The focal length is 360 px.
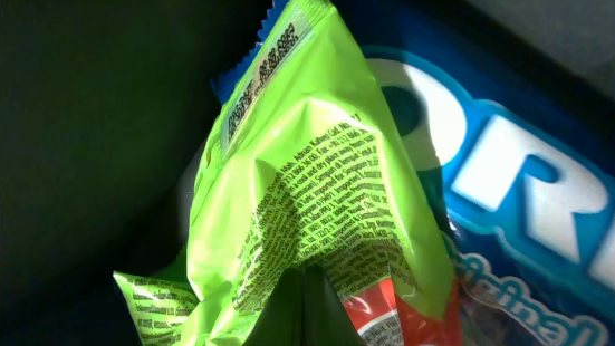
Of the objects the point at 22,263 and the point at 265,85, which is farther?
the point at 22,263

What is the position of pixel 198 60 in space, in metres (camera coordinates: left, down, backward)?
(0.033, -0.034, -0.108)

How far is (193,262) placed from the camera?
0.101 meters

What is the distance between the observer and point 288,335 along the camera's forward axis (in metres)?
0.064

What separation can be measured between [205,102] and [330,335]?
9.2 cm

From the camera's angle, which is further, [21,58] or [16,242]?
[16,242]

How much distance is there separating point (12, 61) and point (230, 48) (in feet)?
0.196

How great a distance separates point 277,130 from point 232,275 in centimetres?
4.3

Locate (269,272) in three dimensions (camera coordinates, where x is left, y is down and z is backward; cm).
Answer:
(1.0, 2.5, -9.3)

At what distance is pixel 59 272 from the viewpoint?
137 mm

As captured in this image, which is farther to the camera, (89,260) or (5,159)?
(89,260)

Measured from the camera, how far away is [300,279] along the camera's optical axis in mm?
85

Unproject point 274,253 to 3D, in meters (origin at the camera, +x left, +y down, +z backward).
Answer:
(0.008, 0.020, -0.091)

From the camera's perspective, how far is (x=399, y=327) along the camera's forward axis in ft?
0.301

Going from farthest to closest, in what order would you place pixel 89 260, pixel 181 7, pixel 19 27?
pixel 89 260, pixel 181 7, pixel 19 27

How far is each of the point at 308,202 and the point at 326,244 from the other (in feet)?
0.041

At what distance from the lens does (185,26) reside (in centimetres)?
9.4

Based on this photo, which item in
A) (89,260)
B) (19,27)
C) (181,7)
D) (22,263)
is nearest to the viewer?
(19,27)

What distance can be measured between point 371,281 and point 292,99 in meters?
0.049

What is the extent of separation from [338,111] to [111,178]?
8.6cm

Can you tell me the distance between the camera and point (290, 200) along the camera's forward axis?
88 mm

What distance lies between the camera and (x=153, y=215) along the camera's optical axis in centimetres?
15.9

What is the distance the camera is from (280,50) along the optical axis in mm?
87
